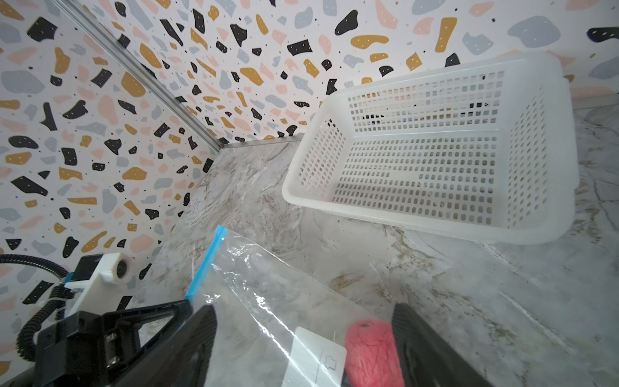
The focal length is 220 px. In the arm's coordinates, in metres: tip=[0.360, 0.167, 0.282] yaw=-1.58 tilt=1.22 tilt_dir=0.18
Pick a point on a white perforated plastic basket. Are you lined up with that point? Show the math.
White perforated plastic basket: at (443, 151)
Where the gripper would land if lowered vertically: (402, 362)
Offset right in the picture ≈ 0.154 m
Offset up in the picture ≈ 0.278 m
Picture right, in the arm's axes = (cos(yaw), sin(yaw)) = (cos(-1.58), sin(-1.58)) = (-0.009, -1.000)
Picture up, in the arm's axes = (-sin(yaw), cos(yaw)) = (1.000, -0.009)
Move = offset right · picture right + offset up · picture up = 0.154 · (-0.009, -1.000) + 0.278 · (1.000, -0.009) = (0.277, -0.157) m
Goal = tip + move = (0.360, 0.167) + (0.277, -0.157) = (0.637, 0.010) m
Distance to move = √(0.277² + (-0.157)²) = 0.318 m
Lined up (within 0.02 m)? 0.318 ≥ 0.02, so no
